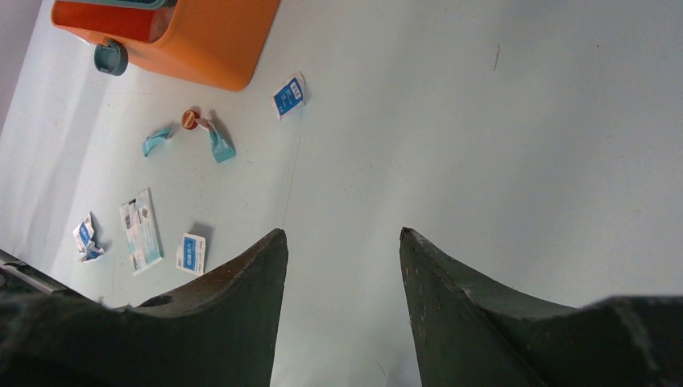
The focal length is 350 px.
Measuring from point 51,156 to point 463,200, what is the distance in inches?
26.57

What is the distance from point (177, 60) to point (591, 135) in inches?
15.73

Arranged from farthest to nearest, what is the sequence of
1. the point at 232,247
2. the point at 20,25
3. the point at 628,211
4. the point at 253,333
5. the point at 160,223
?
the point at 20,25
the point at 160,223
the point at 232,247
the point at 628,211
the point at 253,333

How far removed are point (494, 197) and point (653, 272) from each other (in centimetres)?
12.3

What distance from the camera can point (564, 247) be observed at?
27.8 cm

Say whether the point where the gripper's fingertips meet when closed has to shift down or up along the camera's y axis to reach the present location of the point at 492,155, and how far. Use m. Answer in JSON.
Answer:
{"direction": "up", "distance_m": 0.053}

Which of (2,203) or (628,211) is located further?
(2,203)

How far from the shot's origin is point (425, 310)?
0.337ft

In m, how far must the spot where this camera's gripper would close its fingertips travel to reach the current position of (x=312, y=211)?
0.23

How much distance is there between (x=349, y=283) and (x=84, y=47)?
0.63 m

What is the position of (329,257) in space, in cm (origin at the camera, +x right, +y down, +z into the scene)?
(-1.6, 6.5, 35.8)

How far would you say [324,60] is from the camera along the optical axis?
0.40 meters

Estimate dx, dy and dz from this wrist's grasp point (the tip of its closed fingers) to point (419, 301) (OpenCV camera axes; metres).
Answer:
(0.025, 0.017, -0.038)

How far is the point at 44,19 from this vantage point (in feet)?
2.18

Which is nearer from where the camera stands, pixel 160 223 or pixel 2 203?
pixel 160 223

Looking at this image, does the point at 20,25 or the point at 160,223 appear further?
the point at 20,25

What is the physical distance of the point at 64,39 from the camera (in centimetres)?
62.7

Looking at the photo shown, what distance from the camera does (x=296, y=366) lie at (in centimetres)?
35.5

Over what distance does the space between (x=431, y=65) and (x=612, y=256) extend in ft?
0.75

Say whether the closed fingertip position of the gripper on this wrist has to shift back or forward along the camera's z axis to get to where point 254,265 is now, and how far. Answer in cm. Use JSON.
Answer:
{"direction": "back", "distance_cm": 4.9}

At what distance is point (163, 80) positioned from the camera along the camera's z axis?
503mm

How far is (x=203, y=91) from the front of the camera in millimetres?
466

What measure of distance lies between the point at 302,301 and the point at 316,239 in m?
0.07

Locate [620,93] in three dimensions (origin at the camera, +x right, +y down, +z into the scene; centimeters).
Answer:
(22.5, -8.3, 27.9)

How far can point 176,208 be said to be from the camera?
0.45 meters

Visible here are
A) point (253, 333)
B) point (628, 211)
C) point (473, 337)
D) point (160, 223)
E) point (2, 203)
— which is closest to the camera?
point (473, 337)

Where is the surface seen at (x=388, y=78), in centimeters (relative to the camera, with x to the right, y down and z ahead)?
(4.6, -12.2, 36.2)
